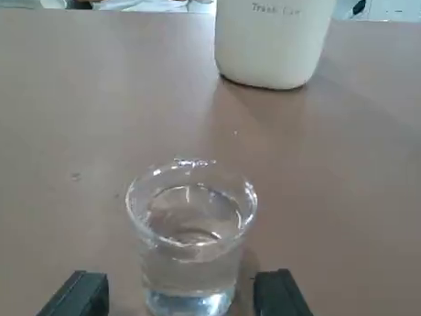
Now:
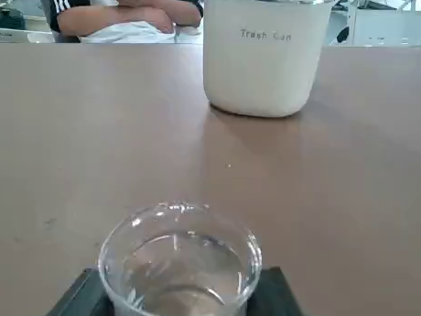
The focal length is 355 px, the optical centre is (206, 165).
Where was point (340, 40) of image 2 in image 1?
[355, 12]
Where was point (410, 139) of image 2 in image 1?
[409, 115]
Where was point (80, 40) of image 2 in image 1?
[92, 6]
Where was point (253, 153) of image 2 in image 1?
[259, 122]
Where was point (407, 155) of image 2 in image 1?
[404, 129]
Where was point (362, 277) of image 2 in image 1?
[349, 234]
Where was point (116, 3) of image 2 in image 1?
out of view
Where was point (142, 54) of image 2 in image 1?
[155, 23]
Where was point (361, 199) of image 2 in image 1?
[356, 167]
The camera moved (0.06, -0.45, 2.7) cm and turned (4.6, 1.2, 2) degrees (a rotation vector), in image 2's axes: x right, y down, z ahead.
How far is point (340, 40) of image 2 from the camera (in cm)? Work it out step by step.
Same point in image 1: (355, 12)
Lens distortion: small
Without the rotation = (355, 12) rotated by (-4.6, -1.2, -2) degrees = (337, 41)
Shift in x = 337 - 340 = -3 px, too small to triangulate
Estimated depth ≈ 231.0 cm
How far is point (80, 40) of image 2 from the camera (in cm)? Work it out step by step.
Same point in image 1: (92, 6)
Lens distortion: small
Without the rotation = (92, 6) rotated by (-4.6, -1.2, -2) degrees = (83, 42)
Shift in x = 83 - 80 = 3 px, too small to triangulate
Estimated depth ≈ 117.1 cm
